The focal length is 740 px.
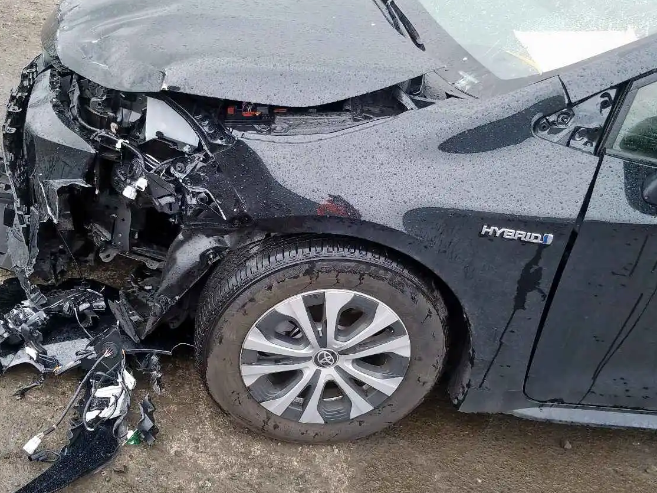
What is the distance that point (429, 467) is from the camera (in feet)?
8.96

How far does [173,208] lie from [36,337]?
783mm

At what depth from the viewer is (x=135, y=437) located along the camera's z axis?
259cm

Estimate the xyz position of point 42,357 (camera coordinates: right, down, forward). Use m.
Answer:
(-1.06, 0.41, 2.68)

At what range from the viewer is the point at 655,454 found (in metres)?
3.00

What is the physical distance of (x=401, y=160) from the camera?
2266 mm

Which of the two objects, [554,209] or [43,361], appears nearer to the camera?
[554,209]

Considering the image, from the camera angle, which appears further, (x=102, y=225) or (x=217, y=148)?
(x=102, y=225)

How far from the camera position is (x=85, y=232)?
9.58 feet

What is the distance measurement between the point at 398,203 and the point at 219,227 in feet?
1.96

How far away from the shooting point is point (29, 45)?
5010 millimetres

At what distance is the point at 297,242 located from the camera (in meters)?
2.38

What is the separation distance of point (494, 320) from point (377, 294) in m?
0.40

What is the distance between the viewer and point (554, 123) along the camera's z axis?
7.46 feet

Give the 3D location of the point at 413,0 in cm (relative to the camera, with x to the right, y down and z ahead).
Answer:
(34, -100, 301)

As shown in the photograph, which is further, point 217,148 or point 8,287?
point 8,287

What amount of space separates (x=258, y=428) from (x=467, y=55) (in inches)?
59.4

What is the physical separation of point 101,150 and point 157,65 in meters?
0.37

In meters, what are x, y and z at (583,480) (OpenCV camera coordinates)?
(0.95, 0.87, 2.82)

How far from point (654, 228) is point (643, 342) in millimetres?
434

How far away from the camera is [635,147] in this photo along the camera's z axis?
2.29 m
